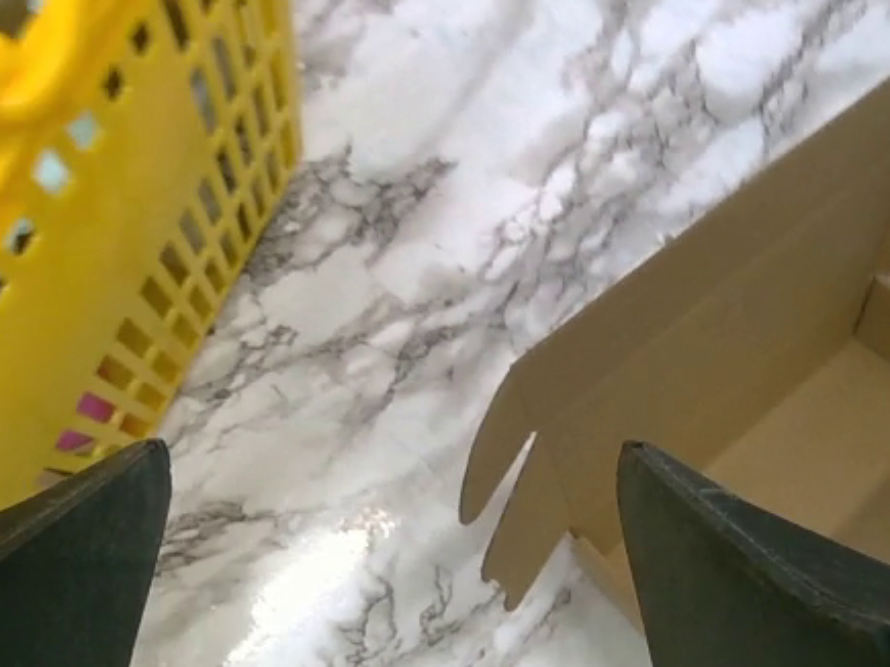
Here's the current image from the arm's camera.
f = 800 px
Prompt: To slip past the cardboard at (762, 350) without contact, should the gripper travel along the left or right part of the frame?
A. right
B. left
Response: B

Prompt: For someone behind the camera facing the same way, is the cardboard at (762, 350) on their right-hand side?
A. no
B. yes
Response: B

